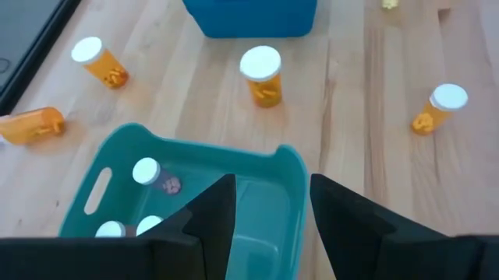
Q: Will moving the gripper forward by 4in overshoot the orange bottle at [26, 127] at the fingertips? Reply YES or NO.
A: NO
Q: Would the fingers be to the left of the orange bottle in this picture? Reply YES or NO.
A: NO
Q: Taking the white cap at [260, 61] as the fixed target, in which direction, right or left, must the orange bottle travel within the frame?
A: Right
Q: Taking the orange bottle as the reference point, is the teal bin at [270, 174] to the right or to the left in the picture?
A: Right
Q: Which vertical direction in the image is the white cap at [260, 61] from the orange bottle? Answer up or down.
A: Up
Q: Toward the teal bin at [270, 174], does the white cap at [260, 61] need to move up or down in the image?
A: Down
